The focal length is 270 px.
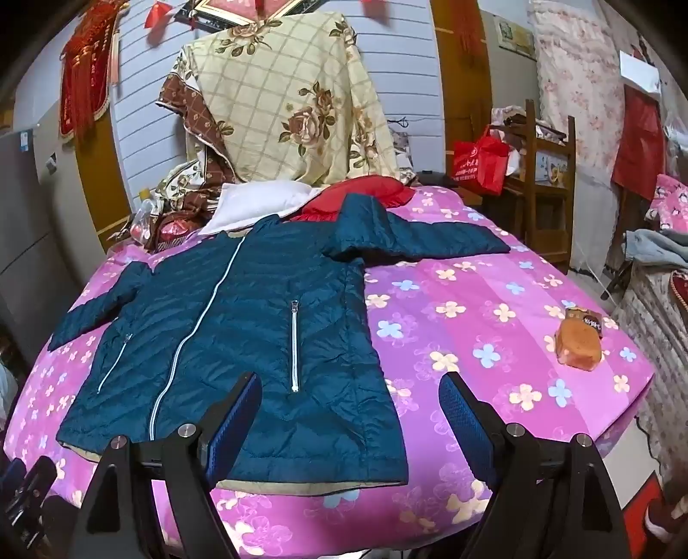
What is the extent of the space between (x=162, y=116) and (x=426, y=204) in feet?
4.411

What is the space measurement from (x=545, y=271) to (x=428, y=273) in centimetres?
27.8

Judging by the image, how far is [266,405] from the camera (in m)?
0.259

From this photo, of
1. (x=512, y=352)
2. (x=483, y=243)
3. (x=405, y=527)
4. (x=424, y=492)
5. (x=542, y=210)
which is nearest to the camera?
(x=405, y=527)

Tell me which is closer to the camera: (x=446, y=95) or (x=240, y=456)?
(x=240, y=456)

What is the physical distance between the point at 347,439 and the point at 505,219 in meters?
1.286

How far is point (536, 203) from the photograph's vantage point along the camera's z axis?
957 millimetres

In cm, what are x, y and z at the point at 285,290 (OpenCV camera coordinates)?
(-10.1, -2.5, 43.2)

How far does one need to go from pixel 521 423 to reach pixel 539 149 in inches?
47.78

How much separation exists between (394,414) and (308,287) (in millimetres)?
258

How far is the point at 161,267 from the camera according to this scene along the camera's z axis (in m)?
0.594

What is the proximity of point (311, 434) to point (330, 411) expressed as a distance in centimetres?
3.8

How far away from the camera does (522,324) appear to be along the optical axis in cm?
34.8

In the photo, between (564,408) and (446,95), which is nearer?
(564,408)

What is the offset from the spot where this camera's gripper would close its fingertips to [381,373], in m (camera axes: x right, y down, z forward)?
(0.038, 0.040, 0.162)

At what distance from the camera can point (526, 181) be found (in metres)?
0.895

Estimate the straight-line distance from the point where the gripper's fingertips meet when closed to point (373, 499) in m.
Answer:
0.157

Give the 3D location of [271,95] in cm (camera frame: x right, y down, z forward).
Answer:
(-31.8, -89.7, 83.6)

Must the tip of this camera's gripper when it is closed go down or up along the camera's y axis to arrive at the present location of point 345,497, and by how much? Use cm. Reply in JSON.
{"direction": "down", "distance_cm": 14.1}

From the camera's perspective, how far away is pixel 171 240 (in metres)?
0.901

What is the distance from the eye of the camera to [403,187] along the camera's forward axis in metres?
0.862

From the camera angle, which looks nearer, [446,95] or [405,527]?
[405,527]

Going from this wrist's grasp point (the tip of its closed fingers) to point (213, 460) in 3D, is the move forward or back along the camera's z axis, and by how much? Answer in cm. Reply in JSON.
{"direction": "back", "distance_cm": 6.9}

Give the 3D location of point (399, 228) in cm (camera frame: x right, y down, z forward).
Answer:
(11.7, -17.0, 55.8)

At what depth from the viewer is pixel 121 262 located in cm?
79.3

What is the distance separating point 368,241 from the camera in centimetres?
48.0

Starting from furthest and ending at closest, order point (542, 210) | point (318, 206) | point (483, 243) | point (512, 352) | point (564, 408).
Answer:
point (542, 210)
point (318, 206)
point (483, 243)
point (512, 352)
point (564, 408)
